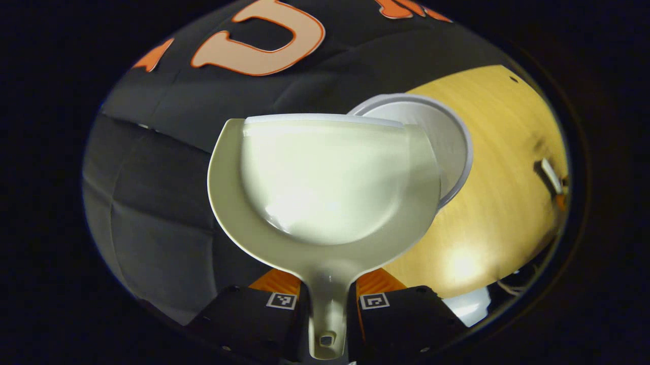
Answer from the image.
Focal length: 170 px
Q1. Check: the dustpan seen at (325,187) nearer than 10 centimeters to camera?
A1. No

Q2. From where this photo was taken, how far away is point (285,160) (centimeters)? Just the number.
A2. 14.9

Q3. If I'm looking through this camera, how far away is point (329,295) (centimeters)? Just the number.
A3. 8.0

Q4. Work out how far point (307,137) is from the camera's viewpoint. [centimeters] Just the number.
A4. 14.9

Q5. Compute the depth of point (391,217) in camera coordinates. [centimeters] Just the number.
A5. 14.1

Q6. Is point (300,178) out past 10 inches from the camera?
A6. No

